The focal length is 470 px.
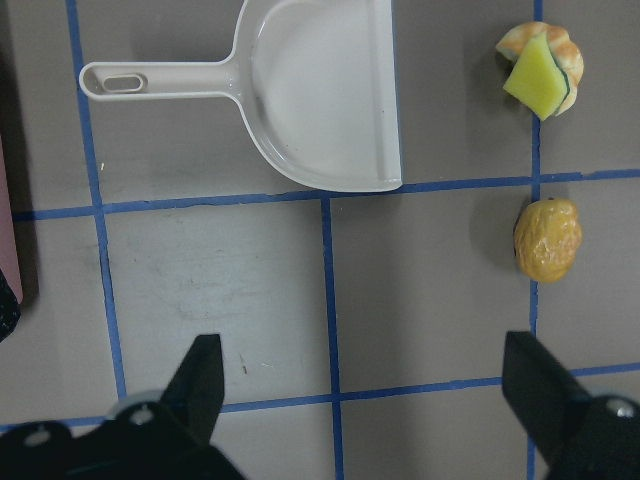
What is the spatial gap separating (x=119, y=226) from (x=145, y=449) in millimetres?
454

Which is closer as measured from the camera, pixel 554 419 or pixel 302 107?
pixel 554 419

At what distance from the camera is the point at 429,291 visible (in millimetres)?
538

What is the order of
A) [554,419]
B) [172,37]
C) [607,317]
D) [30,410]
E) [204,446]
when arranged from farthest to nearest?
[607,317] > [30,410] > [172,37] > [554,419] > [204,446]

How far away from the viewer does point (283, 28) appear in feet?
1.567

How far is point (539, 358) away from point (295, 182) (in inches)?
15.98

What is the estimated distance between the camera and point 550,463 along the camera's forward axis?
4.54 inches

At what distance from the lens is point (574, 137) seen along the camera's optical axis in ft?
1.736

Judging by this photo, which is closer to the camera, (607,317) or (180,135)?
(180,135)

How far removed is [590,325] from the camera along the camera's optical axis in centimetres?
56.1

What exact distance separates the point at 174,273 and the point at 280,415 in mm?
204

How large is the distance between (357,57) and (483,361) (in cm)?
37.5

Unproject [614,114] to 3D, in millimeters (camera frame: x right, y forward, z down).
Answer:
(325, 530, -141)

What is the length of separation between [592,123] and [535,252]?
6.65 inches

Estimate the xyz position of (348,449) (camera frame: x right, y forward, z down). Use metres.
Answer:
(0.024, 0.554, 0.250)

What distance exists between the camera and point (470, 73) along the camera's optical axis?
1.673ft

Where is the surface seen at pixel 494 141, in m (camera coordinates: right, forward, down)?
(0.185, 0.522, -0.108)

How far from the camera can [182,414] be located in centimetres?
10.5

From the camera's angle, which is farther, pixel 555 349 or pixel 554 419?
pixel 555 349

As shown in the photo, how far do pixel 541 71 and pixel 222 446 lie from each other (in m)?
0.531

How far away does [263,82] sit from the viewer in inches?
19.20

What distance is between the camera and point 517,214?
1.757 ft

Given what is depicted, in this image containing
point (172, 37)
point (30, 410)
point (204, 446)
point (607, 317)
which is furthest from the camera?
point (607, 317)
